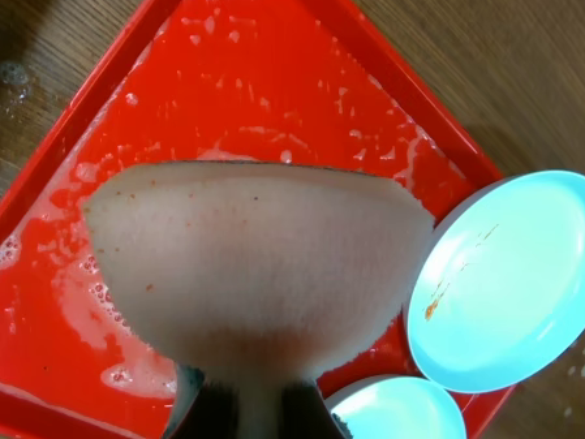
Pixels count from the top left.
- How far away does the red tray at pixel (26, 267) sit from the point where this was shot, in metres? Return JSON.
- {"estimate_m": 0.211}
- what depth is the pinkish-tan sponge at pixel (254, 267) at
I need it in metres. Return JSON.
- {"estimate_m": 0.071}
- Which is at less depth: the point at (213, 196) or the point at (444, 295)? Return JSON.
- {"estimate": "point at (213, 196)"}
- Camera-to-point at (143, 347) range, in metres? Return JSON.
- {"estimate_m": 0.249}
- Estimate depth: the point at (497, 371). I need it in metres. Return JSON.
- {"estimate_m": 0.363}
